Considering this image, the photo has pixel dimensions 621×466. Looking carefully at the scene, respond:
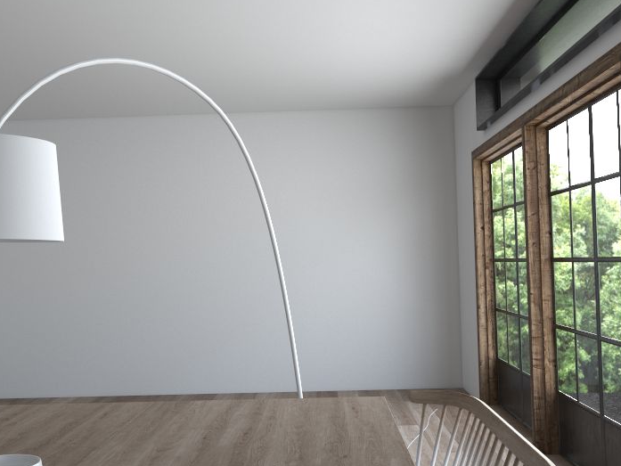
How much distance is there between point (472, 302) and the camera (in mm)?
7262

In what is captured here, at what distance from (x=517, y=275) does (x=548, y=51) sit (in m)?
1.83

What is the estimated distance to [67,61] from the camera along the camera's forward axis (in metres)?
5.83

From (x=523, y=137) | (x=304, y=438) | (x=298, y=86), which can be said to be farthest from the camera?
(x=298, y=86)

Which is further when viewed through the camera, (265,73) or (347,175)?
(347,175)

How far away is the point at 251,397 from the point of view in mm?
7634

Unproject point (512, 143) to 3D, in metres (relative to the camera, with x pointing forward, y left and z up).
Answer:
(5.93, -1.51, 0.68)

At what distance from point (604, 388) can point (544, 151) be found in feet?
5.51

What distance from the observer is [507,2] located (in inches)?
189

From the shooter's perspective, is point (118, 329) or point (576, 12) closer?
point (576, 12)

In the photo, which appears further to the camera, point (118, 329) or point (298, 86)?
point (118, 329)

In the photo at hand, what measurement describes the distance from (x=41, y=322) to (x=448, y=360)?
13.6ft

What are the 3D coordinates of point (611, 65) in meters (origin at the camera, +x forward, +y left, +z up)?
(3.67, -1.39, 0.78)

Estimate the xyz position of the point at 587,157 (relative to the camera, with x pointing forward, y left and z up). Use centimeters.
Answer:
(448, -157, 43)

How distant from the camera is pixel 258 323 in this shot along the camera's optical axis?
26.1ft

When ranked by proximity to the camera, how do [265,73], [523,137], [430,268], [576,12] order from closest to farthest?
[576,12], [523,137], [265,73], [430,268]

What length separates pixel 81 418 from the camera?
9.49ft

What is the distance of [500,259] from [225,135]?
306 centimetres

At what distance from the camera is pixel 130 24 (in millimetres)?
4997

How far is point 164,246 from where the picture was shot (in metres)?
8.00

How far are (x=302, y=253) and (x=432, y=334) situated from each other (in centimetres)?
154

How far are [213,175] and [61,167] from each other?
1572 millimetres

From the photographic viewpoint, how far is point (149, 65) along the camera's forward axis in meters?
2.77
